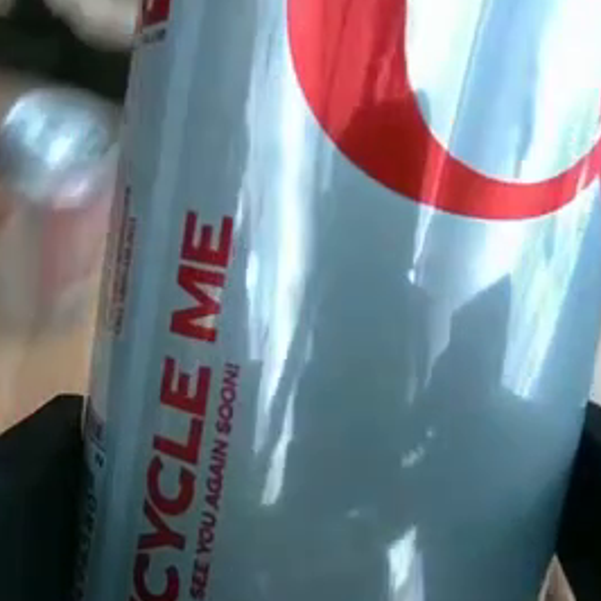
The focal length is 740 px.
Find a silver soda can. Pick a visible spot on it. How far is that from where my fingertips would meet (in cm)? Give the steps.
Where the fingertips would meet: at (336, 434), depth ≈ 10.9 cm
Silver soda can: at (392, 57), depth ≈ 7.0 cm
Ahead = object depth - fingertip depth = 7.0 - 10.9 = -3.9 cm
Right of the fingertips ≈ 0.2 cm
Down from the fingertips ≈ -4.3 cm
Distance = √(ahead² + right² + down²) = √((-3.9)² + 0.2² + (-4.3)²) = 5.8 cm
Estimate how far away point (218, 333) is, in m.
0.073
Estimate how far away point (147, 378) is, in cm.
7.6
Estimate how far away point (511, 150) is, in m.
0.073
